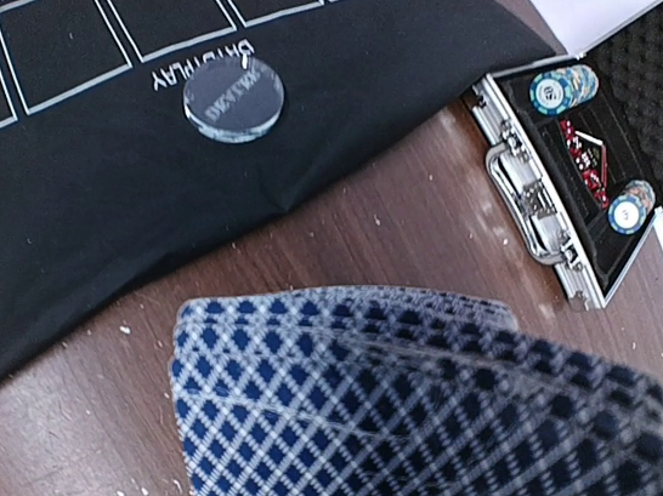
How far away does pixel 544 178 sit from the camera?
0.904 feet

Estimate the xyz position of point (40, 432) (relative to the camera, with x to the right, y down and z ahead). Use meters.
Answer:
(-0.149, 0.093, 0.159)

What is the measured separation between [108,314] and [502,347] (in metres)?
0.198

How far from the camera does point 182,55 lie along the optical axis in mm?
231

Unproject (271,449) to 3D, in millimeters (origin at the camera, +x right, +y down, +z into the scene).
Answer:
(-8, 26, 49)

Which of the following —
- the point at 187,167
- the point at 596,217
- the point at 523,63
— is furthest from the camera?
the point at 596,217

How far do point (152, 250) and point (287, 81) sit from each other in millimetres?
135

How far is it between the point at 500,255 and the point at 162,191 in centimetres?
23.7

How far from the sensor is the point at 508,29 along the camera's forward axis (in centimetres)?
28.3

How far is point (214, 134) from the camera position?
0.220 metres

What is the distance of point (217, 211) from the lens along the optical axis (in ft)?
0.680

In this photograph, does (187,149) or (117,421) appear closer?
(117,421)

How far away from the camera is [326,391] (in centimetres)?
4.6

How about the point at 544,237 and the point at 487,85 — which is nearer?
the point at 487,85

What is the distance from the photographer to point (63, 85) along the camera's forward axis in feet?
0.641

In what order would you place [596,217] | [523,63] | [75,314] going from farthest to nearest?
[596,217], [523,63], [75,314]

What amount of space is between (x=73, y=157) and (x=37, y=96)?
0.165ft

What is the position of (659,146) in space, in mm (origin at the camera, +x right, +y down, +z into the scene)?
(361, -116, 345)

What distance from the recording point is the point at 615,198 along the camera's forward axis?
0.346 meters

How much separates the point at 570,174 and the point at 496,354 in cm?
36.7

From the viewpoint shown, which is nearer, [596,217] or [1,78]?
[1,78]

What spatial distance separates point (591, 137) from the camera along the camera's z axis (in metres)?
0.363

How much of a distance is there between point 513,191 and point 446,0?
16.9 centimetres
